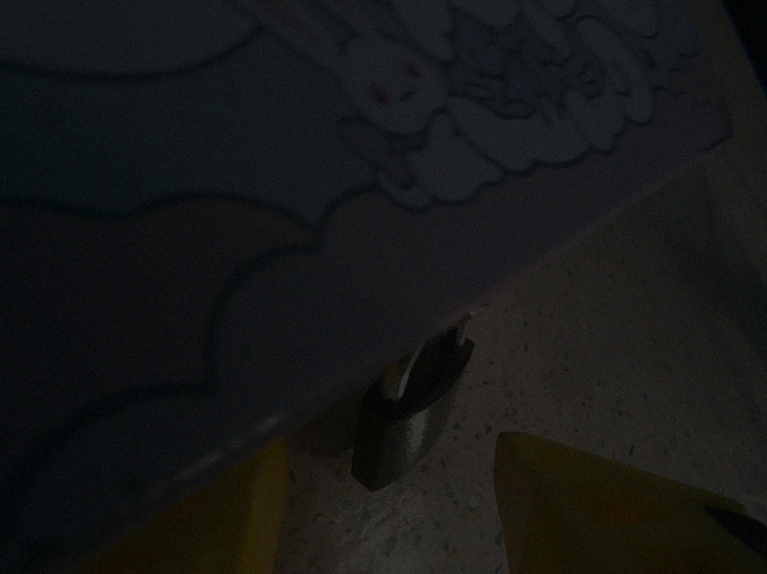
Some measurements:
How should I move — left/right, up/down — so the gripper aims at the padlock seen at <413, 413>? right 5 mm, up 7 mm
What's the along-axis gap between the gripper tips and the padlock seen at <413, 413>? about 5 mm
